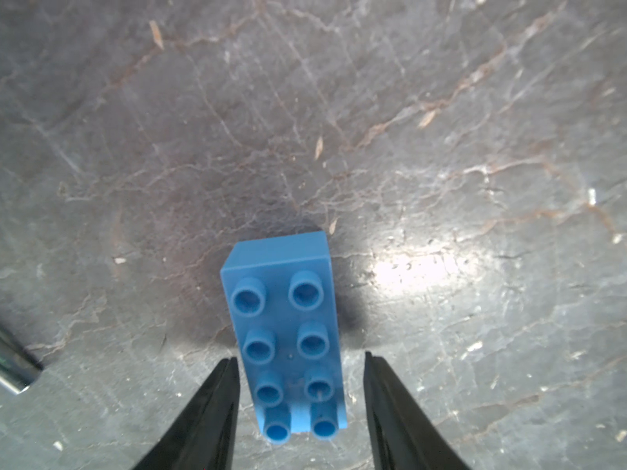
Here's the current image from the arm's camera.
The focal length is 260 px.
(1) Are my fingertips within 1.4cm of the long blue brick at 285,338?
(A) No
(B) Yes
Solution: A
